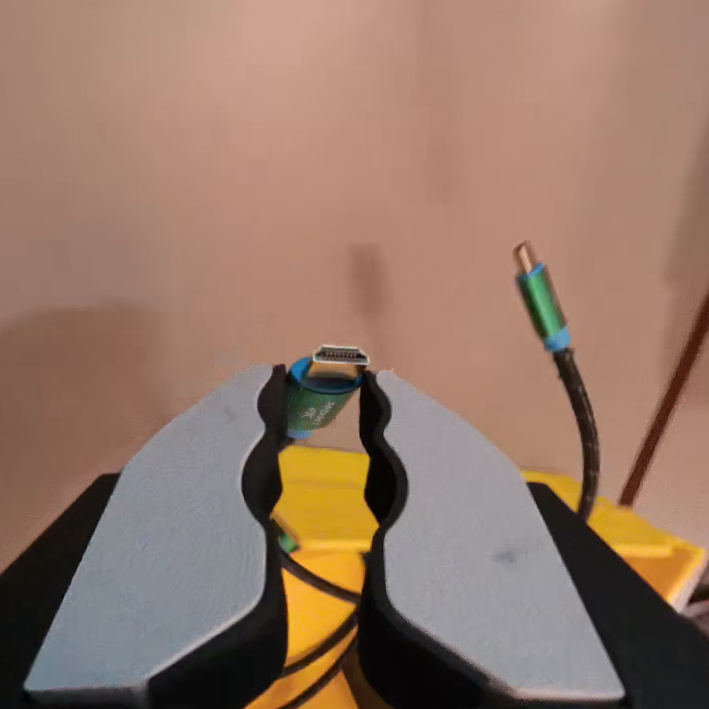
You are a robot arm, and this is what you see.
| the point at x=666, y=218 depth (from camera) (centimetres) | 36.8 |
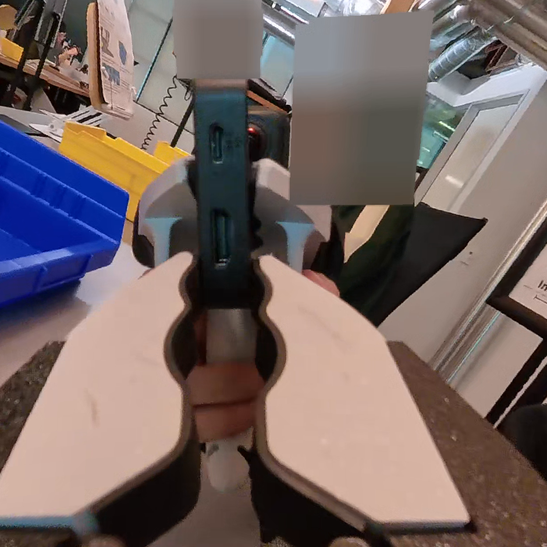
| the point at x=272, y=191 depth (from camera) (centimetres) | 12.8 |
